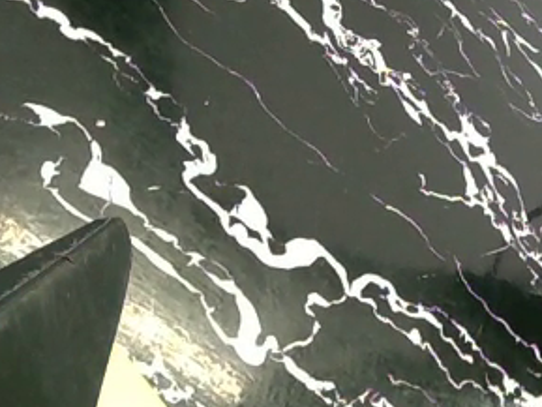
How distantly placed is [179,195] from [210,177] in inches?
0.71

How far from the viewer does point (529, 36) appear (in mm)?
526

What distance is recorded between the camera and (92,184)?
0.836ft

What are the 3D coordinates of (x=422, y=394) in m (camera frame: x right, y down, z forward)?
(0.067, 0.083, 0.320)

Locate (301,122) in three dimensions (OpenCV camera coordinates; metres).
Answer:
(0.014, -0.037, 0.331)

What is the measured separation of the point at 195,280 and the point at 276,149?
0.08m

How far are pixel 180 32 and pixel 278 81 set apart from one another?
5.1cm

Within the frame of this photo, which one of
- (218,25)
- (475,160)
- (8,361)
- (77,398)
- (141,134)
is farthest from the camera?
(475,160)

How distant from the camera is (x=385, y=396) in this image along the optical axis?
0.31m

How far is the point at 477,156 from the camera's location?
41.9 cm

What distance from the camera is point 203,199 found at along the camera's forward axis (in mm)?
282

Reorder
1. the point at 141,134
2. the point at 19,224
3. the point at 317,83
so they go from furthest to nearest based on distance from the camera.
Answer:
1. the point at 317,83
2. the point at 141,134
3. the point at 19,224

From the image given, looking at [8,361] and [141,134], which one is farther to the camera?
[141,134]

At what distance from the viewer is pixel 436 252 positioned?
0.36 m

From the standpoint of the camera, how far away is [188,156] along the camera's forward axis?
0.936ft

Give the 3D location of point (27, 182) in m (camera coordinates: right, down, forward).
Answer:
(-0.077, -0.007, 0.241)

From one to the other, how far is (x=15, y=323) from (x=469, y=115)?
1.201 feet

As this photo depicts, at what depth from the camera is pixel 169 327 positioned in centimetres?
25.5

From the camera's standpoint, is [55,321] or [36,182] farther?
[36,182]

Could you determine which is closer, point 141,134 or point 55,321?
point 55,321

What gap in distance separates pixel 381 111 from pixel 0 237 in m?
0.21

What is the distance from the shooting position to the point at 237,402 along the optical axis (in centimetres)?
26.1

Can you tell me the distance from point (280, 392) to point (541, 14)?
416 mm
